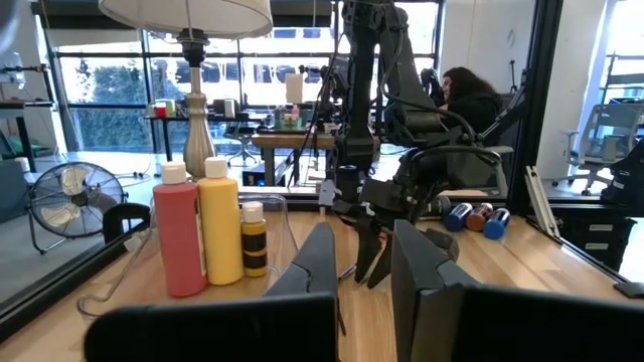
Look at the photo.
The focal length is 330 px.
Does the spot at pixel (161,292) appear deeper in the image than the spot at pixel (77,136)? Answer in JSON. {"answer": false}
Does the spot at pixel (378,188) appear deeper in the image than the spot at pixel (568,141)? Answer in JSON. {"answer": false}
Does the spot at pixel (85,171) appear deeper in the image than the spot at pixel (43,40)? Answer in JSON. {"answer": false}
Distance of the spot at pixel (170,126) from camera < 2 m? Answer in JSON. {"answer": false}
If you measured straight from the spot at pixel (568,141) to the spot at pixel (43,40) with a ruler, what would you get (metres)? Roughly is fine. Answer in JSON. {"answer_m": 6.4}
